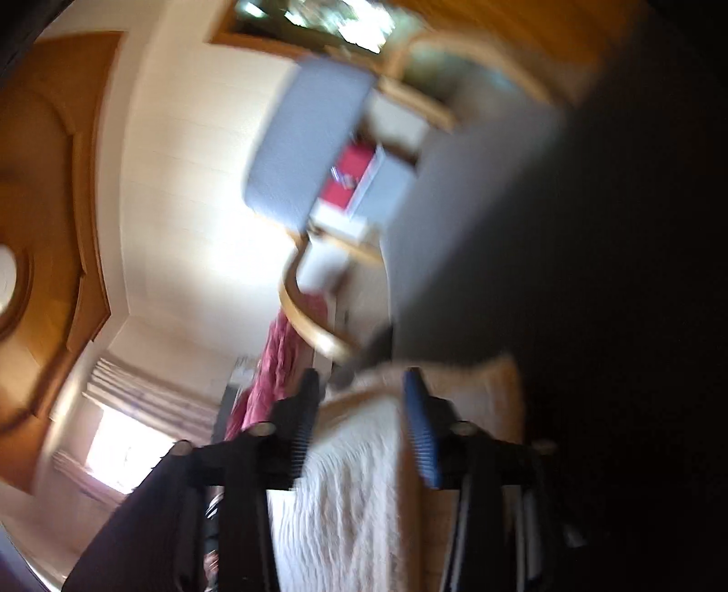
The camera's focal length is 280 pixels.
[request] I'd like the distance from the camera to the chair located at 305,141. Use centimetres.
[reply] 53.1 centimetres
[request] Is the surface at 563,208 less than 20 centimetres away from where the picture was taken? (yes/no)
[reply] yes
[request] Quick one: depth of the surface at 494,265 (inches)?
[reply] 5.6 inches
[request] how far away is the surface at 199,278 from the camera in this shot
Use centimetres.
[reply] 281.6 centimetres
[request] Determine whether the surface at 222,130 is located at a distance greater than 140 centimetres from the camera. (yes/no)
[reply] yes
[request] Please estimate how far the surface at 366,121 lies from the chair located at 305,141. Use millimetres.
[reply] 1648 millimetres
